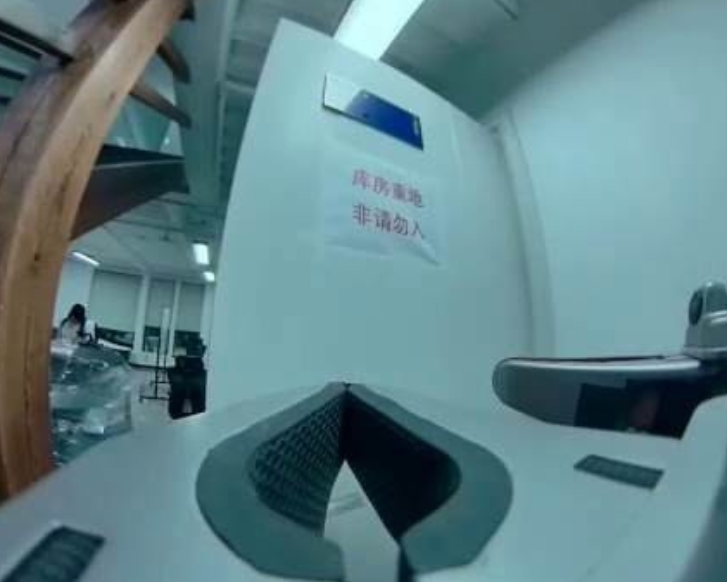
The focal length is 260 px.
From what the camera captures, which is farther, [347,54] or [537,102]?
[537,102]

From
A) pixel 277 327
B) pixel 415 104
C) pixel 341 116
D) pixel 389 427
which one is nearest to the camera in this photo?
pixel 389 427

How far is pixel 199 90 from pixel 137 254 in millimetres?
3247

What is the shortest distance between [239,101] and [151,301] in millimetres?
3247

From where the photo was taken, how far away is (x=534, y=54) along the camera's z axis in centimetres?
67.9

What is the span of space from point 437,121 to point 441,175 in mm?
194

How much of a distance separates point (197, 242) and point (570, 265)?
332.7 cm

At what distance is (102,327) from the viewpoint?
289.0 centimetres

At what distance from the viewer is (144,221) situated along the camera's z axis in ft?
7.782

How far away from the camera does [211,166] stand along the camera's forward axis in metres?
1.491

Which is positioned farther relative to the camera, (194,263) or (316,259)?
(194,263)

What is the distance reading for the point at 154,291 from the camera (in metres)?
3.077

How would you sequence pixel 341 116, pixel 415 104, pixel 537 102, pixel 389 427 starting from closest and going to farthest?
1. pixel 389 427
2. pixel 341 116
3. pixel 415 104
4. pixel 537 102

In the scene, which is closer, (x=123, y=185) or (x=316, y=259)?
(x=316, y=259)

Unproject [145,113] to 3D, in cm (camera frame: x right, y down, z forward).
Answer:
(-182.2, -146.0, 145.3)

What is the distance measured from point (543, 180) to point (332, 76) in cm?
72.4

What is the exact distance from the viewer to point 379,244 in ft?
1.572

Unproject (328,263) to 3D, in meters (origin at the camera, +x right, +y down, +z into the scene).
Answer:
(-0.056, -0.045, 0.421)

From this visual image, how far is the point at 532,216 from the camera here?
2.503 ft

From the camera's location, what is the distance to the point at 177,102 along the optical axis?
904mm

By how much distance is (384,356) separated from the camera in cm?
46.1

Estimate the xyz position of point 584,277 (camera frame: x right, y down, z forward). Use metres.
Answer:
(0.632, -0.023, 0.634)

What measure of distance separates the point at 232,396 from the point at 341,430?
29.2cm
